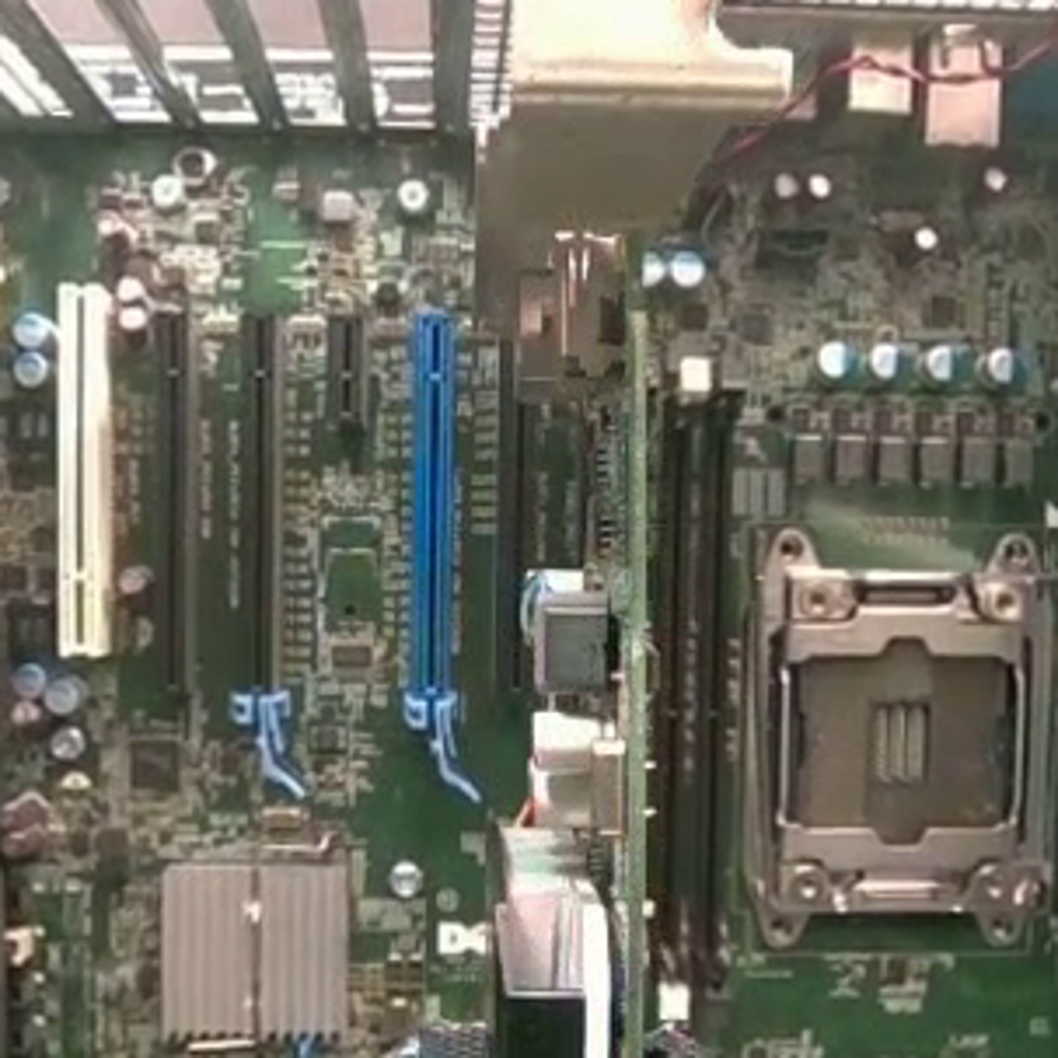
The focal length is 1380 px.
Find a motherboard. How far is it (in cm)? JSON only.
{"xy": [295, 532], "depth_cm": 33.2}
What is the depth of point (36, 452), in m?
0.328
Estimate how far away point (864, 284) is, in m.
0.333
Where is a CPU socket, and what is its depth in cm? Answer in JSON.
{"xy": [899, 700], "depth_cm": 33.7}
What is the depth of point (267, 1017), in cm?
33.3
